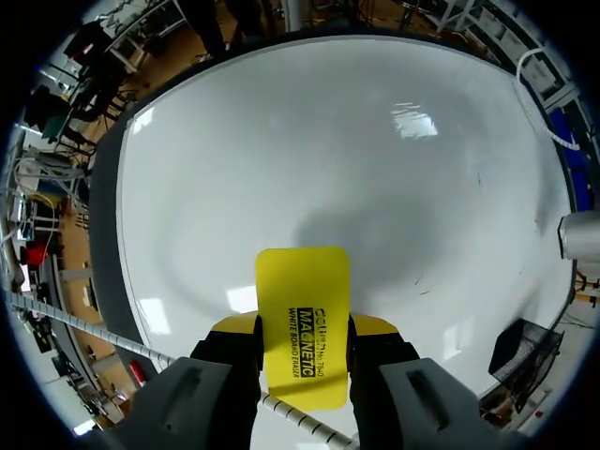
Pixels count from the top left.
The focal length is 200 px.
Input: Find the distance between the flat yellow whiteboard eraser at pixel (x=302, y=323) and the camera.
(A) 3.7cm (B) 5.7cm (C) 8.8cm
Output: C
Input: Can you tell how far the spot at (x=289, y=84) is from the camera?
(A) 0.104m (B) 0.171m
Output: B
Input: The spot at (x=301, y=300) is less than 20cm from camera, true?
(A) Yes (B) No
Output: A
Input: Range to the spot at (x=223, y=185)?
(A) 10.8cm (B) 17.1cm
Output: B
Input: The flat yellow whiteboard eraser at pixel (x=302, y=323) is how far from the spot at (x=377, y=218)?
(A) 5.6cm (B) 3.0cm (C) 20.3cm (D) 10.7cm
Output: D
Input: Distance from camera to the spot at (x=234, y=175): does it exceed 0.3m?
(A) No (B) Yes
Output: A
